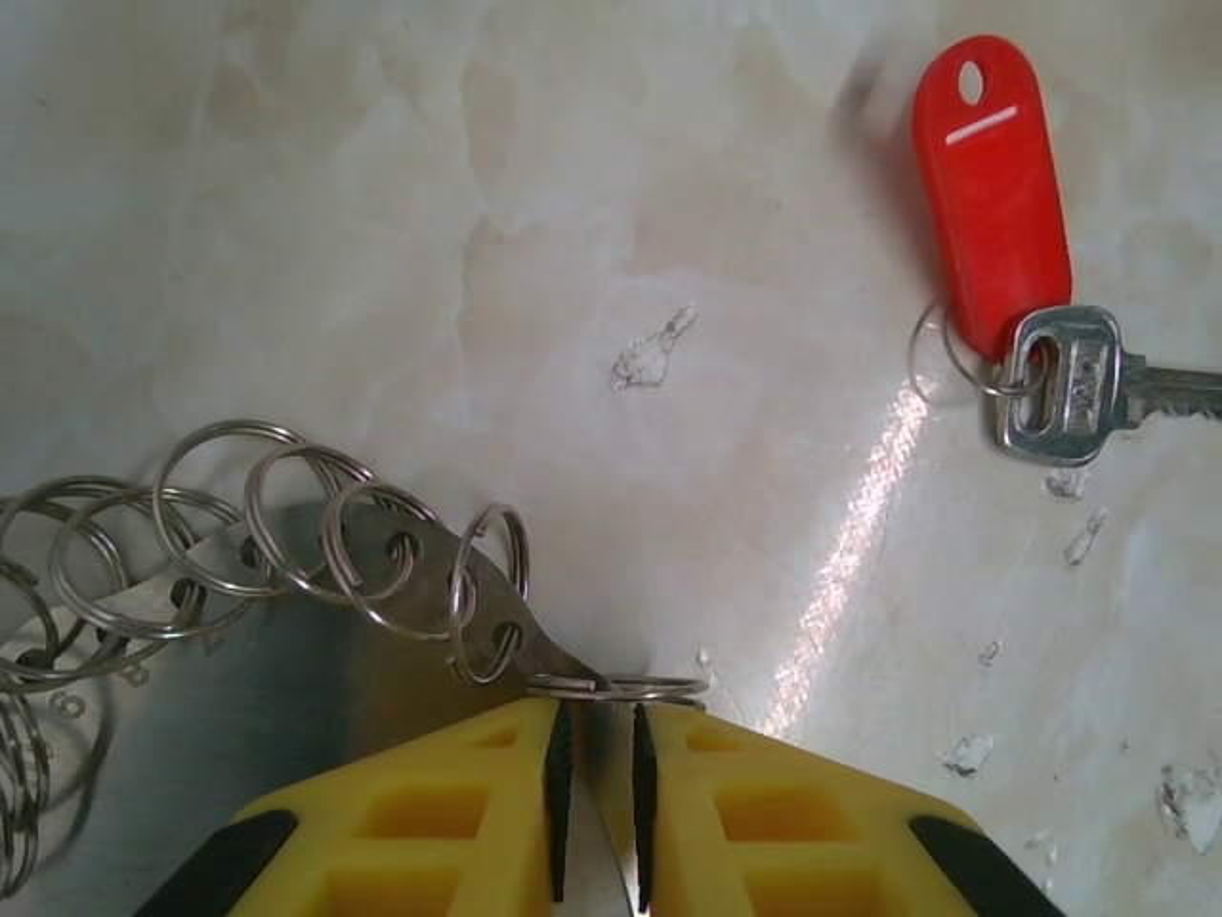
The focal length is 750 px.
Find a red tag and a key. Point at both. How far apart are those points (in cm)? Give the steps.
Red tag: at (986, 153), depth ≈ 11.0 cm
Key: at (1100, 390), depth ≈ 11.9 cm
Gap in the image plane ≈ 4.1 cm
Depth gap = 11.9 - 11.0 = 0.9 cm
Straight-line distance = √(gap in the image plane² + depth gap²) = √(4.1² + 0.9²) = 4.2 cm
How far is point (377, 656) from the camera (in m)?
0.101
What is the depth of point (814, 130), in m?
0.117
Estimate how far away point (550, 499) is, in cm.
10.6
